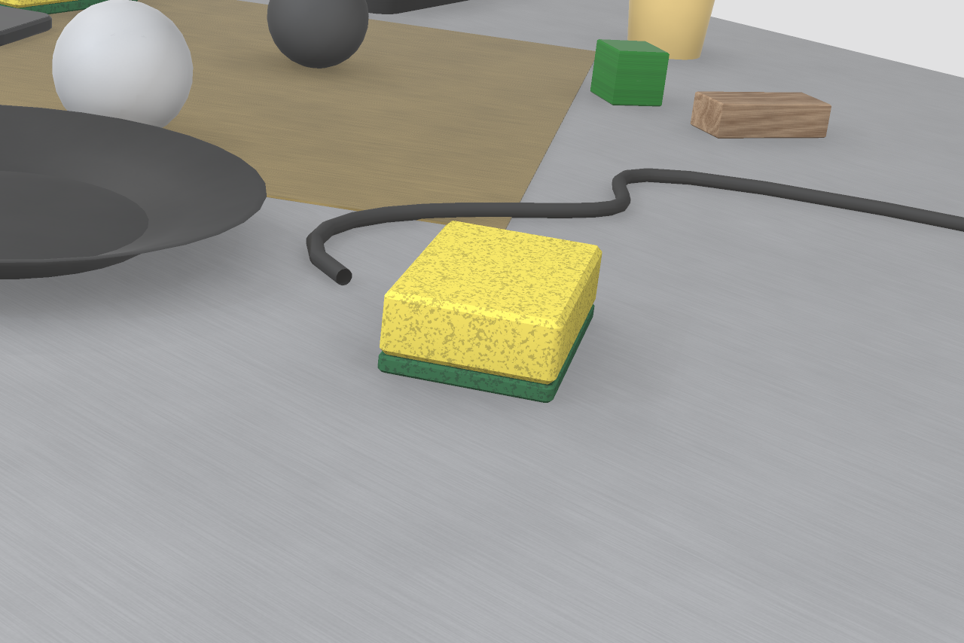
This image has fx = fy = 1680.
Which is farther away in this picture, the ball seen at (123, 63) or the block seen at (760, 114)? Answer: From the camera's viewpoint, the farther of the ball seen at (123, 63) and the block seen at (760, 114) is the block.
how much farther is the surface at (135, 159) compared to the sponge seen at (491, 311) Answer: In this image, the surface at (135, 159) is behind the sponge seen at (491, 311) by roughly 0.169 m.
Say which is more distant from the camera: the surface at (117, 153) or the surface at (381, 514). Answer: Comparing the surface at (381, 514) and the surface at (117, 153), the more distant object is the surface at (117, 153).
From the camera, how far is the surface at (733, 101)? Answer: By my estimate, the surface at (733, 101) is 0.903 m from the camera.
